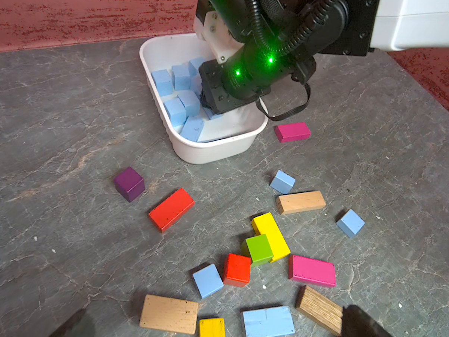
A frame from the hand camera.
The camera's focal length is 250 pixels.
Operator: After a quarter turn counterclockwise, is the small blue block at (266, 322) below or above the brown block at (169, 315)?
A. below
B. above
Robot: B.
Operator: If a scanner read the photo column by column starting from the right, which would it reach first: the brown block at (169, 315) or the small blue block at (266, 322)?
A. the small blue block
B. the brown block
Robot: A.
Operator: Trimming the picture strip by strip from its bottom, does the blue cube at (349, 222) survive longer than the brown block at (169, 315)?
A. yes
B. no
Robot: A.
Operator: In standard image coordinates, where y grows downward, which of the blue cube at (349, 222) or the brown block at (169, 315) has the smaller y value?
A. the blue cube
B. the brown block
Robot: A.
